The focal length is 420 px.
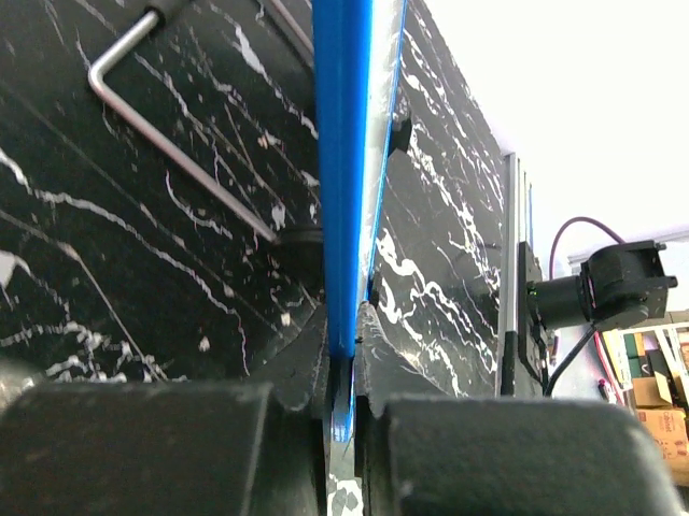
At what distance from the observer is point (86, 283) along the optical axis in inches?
5.69

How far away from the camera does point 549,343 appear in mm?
549

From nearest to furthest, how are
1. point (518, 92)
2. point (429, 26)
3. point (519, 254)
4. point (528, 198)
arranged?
point (429, 26)
point (519, 254)
point (518, 92)
point (528, 198)

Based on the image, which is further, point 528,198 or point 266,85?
point 528,198

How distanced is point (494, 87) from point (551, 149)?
0.16m

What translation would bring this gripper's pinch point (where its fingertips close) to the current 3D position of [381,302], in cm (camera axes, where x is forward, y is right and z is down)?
(13.8, 2.6, 0.8)

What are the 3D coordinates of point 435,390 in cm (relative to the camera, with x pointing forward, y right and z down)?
(8.2, 1.7, 2.5)

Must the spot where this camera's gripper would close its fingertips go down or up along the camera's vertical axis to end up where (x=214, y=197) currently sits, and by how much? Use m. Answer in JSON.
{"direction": "up", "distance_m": 0.050}

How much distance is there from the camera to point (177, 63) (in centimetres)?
19.9

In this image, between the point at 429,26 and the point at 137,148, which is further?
the point at 429,26

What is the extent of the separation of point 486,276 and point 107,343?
1.310ft

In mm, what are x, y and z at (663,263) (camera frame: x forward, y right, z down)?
(456, 349, 2)

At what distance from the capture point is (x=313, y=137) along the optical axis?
0.27 meters

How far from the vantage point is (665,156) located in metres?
0.69

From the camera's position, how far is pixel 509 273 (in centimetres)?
53.8

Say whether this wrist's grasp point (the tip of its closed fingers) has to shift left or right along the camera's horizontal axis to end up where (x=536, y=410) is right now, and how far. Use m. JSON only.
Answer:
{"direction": "right", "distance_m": 0.017}

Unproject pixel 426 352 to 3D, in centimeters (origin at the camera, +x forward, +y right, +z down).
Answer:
(31.9, 6.1, 6.9)

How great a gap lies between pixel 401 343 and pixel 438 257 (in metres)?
0.11

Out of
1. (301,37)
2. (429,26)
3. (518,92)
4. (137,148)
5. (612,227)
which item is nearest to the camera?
(137,148)

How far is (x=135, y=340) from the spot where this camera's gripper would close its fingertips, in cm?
7.6

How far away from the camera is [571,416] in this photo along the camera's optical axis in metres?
0.03

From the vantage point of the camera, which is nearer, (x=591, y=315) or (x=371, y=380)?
(x=371, y=380)

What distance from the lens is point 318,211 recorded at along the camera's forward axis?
0.840 ft

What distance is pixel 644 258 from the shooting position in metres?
0.46

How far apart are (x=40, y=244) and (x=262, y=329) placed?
3.77 inches

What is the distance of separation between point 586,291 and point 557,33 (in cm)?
37.3

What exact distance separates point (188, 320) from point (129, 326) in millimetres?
24
